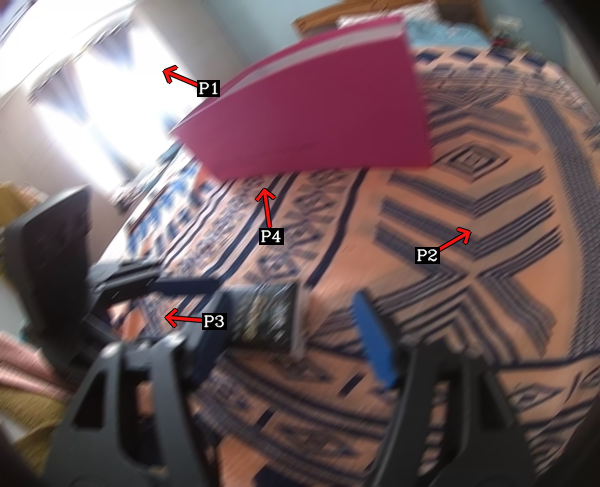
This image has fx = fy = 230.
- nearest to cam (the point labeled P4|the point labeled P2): the point labeled P2
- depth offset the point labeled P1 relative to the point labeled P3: 162.3 cm
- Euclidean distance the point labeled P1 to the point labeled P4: 276.4 cm
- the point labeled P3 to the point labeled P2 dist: 26.7 cm
